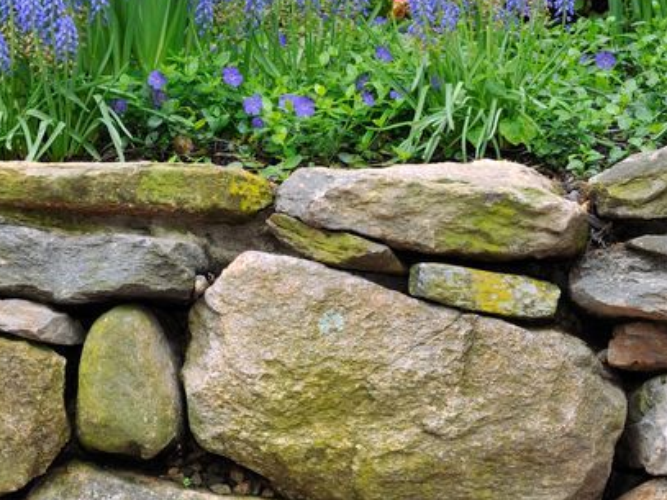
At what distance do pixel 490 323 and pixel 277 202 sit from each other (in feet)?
1.53

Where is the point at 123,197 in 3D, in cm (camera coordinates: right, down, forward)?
(-39, -10, 302)

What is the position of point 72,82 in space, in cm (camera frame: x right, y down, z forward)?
(-53, -34, 330)

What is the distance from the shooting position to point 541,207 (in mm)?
2919

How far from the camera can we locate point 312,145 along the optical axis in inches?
126

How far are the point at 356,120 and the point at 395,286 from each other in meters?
0.38

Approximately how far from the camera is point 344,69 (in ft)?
11.2

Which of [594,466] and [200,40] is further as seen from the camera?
[200,40]

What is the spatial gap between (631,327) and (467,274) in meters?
0.34

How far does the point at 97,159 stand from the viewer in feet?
10.8

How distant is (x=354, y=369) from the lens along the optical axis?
298 cm

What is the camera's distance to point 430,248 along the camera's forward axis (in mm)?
2959

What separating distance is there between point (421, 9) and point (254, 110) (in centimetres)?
47

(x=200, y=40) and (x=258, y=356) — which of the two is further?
(x=200, y=40)

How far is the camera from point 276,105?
3.23m

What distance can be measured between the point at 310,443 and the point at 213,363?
23 centimetres

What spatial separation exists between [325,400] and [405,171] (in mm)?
448

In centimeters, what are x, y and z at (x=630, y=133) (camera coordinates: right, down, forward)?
(60, -24, 324)

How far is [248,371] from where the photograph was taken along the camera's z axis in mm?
3003

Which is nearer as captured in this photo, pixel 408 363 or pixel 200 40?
pixel 408 363

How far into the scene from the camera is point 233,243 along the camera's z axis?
3.11 meters
